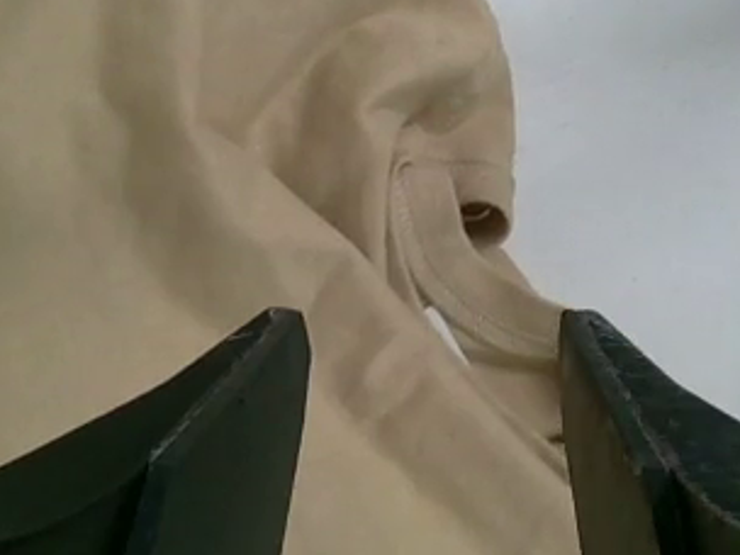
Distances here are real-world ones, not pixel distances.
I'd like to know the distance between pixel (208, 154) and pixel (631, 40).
Around 20.9 centimeters, point to point.
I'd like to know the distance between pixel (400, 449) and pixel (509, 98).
Around 12.6 centimeters, point to point.
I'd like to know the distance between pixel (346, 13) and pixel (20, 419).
Around 14.2 centimeters, point to point.
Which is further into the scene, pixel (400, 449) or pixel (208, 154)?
Pixel (400, 449) is the farther one.
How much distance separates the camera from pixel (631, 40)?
That's 38.1 centimeters.
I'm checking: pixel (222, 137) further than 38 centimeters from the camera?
no
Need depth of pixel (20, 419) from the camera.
The depth is 24.7 centimeters.
